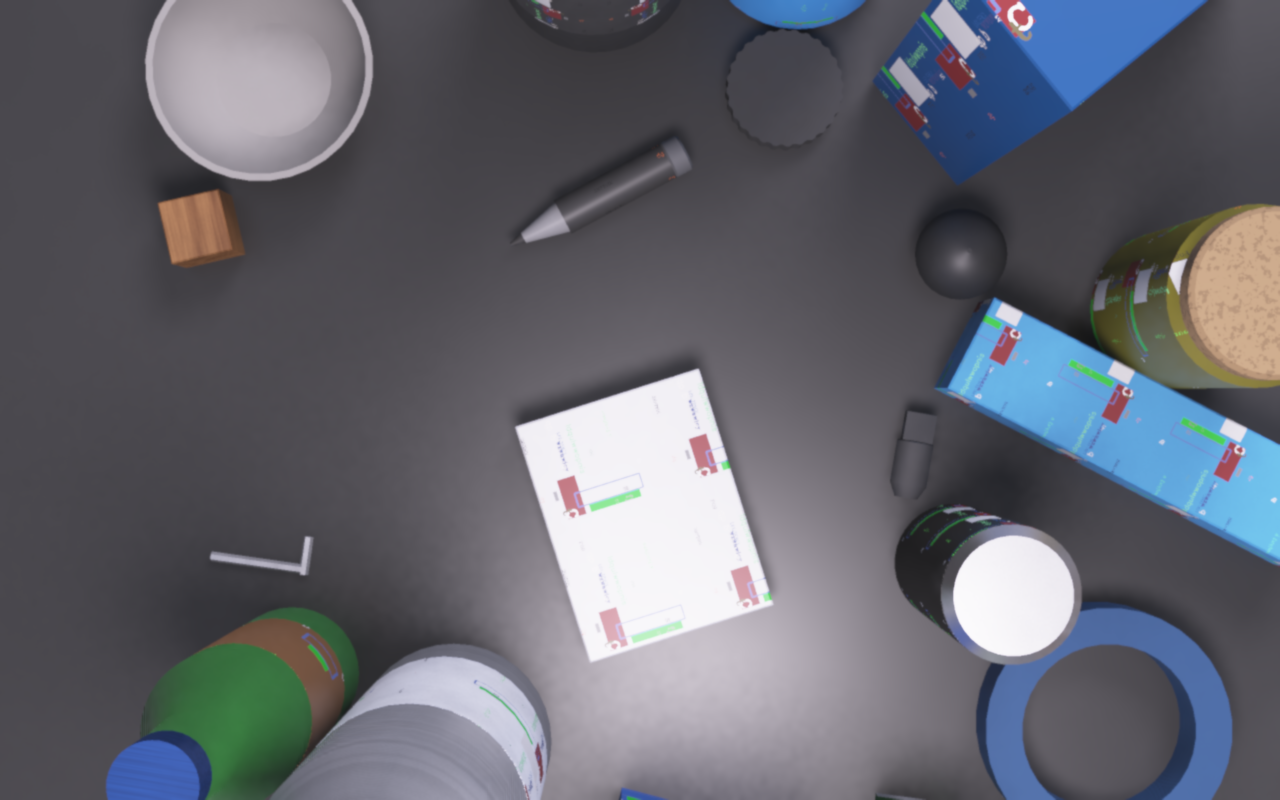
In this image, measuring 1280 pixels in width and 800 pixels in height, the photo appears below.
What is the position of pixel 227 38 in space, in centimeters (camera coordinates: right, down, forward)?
(-18.4, -16.1, 80.2)

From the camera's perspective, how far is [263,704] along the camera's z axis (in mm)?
653

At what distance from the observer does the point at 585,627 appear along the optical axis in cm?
78.6

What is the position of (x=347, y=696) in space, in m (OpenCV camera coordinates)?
(-0.127, 0.129, 0.780)

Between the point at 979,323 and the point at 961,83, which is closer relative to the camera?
the point at 961,83

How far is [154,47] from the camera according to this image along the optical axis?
772 millimetres

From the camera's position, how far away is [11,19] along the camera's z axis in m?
0.807

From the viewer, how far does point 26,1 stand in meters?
0.807

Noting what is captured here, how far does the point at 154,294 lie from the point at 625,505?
0.233 metres

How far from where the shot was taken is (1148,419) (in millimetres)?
769

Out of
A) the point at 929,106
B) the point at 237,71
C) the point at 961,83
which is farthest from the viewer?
the point at 237,71

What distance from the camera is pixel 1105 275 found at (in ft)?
2.585

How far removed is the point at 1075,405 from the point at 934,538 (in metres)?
0.094

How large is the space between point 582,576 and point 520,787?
15.6cm

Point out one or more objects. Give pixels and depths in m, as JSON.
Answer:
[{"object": "bowl", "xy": [259, 81], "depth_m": 0.803}, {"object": "plug", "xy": [913, 455], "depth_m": 0.793}]

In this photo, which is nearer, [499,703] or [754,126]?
[499,703]

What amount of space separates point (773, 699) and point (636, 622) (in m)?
0.076

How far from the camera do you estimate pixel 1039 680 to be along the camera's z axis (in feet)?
2.652
